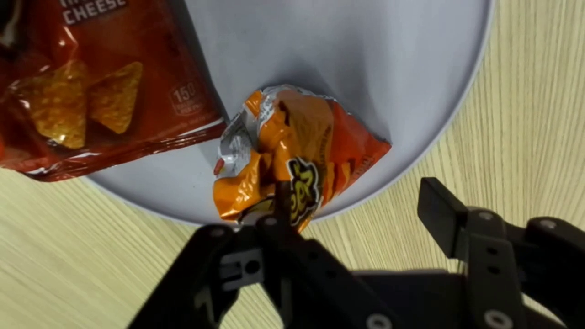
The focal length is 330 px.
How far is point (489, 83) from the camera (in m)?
0.206
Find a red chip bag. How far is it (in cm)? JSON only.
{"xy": [110, 91], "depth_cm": 15.7}
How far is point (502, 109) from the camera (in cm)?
21.7
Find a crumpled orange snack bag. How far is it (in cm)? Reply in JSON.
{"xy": [297, 145], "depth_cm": 15.7}
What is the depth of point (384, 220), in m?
0.275
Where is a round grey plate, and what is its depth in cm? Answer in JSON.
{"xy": [411, 91], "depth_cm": 20.0}
